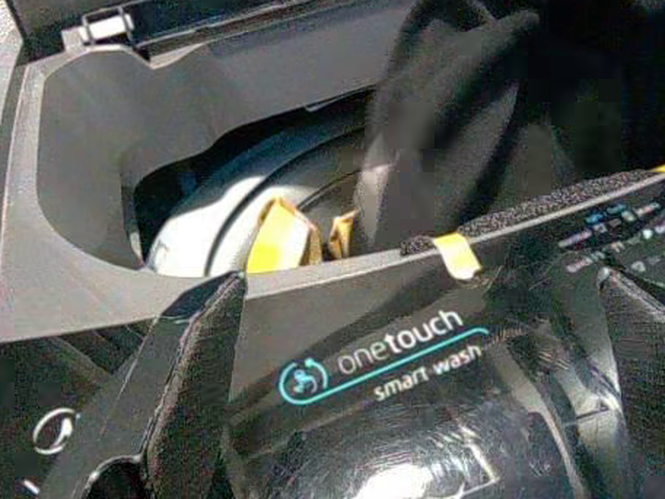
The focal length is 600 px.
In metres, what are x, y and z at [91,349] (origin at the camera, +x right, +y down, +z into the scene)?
(-0.059, 0.024, 0.147)

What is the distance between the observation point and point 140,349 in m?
0.083

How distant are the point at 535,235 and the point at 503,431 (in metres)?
0.056

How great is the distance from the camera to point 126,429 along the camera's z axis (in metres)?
0.071

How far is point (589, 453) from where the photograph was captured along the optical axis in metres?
0.125

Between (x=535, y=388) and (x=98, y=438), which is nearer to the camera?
(x=98, y=438)

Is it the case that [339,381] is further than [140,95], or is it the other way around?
[140,95]

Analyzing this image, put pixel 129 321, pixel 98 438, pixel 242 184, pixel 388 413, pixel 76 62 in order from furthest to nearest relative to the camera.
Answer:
1. pixel 242 184
2. pixel 76 62
3. pixel 129 321
4. pixel 388 413
5. pixel 98 438

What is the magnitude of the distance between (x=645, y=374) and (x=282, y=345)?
3.11 inches

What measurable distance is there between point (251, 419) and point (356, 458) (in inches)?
0.96

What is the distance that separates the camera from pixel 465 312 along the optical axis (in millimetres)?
145

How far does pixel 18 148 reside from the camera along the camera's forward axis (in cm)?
25.6

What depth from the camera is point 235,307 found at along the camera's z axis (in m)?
0.107

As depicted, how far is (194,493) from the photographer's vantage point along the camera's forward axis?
8.3 cm

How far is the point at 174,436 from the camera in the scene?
7.6cm

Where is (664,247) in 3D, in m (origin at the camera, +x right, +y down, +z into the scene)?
(0.087, -0.001, 0.153)

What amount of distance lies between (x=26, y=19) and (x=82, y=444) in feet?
1.271

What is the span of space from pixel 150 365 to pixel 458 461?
71mm

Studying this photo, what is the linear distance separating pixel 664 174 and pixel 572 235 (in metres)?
0.038

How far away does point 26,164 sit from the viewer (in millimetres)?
245

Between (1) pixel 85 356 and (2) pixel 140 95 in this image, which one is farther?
(2) pixel 140 95

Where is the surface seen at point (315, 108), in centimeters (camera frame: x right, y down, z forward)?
(-1.4, -11.2, 46.5)

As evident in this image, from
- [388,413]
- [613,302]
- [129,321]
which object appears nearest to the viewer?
[613,302]
